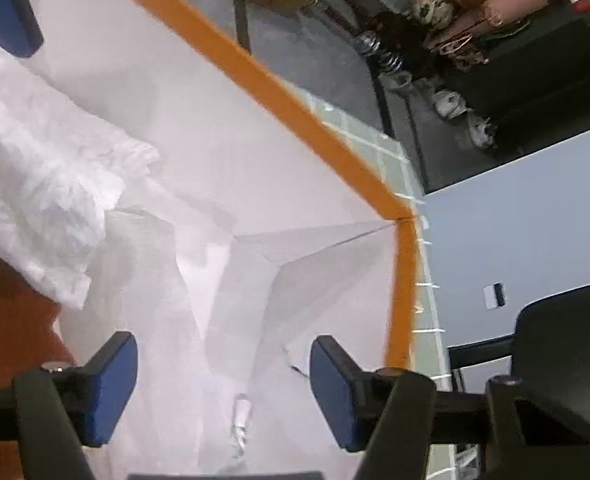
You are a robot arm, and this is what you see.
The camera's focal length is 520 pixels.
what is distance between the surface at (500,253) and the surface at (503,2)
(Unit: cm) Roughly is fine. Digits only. 133
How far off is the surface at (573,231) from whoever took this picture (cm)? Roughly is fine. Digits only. 159
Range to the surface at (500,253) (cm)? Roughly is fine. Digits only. 177
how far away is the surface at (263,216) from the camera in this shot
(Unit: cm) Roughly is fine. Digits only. 32
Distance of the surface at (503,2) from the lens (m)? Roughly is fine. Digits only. 2.26
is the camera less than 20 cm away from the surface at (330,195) no
